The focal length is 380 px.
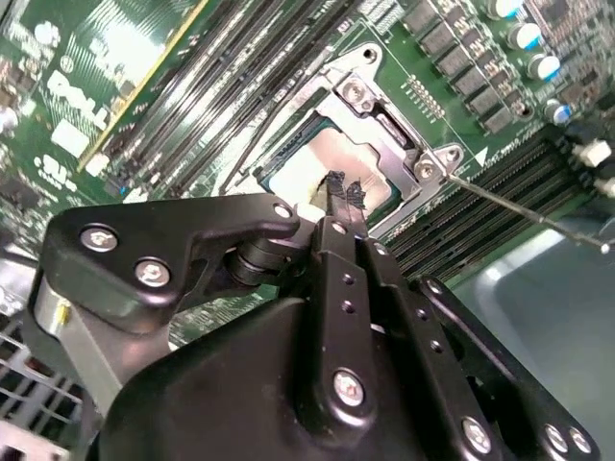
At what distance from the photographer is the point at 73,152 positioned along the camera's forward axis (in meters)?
0.171

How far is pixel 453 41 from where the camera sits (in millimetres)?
142

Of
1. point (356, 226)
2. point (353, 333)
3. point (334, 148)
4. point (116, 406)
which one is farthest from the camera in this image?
point (334, 148)

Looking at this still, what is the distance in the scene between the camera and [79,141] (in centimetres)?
16.8

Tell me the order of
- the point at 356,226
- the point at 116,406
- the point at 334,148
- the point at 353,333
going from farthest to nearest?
the point at 334,148
the point at 356,226
the point at 353,333
the point at 116,406

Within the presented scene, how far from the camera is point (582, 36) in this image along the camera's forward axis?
5.55 inches

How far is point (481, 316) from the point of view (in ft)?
0.596

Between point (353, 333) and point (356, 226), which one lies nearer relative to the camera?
point (353, 333)

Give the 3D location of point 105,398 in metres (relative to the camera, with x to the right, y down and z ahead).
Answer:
(-0.034, 0.029, 0.064)

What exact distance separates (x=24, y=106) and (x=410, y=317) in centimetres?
17.7

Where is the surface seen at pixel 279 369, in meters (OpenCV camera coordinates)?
(-0.005, 0.025, 0.069)

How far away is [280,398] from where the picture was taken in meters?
0.064

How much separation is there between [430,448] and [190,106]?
14.3cm

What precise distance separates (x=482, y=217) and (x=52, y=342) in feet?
0.567

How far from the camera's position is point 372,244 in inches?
4.92

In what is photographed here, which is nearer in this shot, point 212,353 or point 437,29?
point 212,353

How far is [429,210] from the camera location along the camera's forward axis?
18.2 centimetres

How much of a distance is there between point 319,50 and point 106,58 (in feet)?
0.278

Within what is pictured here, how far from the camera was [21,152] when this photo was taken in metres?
0.172

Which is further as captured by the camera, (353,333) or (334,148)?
(334,148)

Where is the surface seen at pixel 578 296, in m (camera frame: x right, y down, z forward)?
(0.113, 0.028, 0.156)

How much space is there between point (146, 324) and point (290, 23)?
12.0cm
